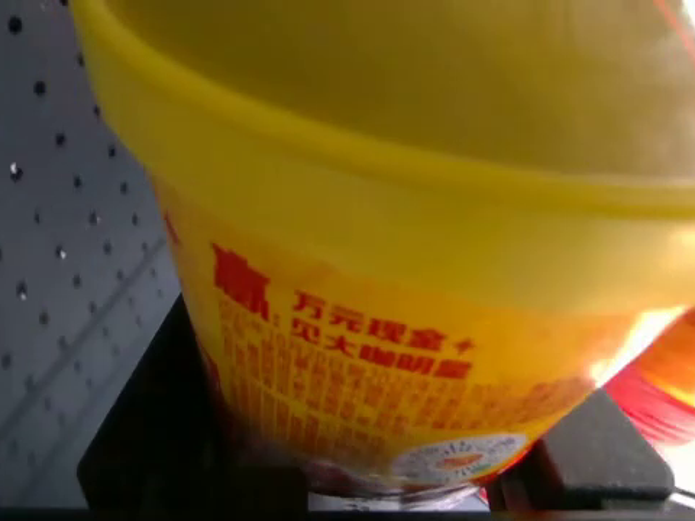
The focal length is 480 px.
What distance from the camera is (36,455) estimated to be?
0.801 feet

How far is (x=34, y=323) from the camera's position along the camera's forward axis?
8.96 inches

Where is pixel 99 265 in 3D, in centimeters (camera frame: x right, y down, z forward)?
(-14.5, 0.3, 26.3)

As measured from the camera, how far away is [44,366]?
0.240 metres

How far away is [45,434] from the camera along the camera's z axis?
24.8 centimetres

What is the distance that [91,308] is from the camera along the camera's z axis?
267 mm

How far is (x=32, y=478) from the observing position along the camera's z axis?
243 millimetres

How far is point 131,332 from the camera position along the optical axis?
303mm

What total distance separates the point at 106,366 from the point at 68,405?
0.032 metres

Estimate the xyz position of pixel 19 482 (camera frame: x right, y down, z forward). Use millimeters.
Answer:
(-176, 120, 236)

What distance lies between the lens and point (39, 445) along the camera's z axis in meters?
0.245

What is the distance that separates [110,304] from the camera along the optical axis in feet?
0.919

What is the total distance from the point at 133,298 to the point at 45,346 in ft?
0.222

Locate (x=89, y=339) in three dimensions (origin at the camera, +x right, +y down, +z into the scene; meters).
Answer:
(-0.154, 0.047, 0.269)
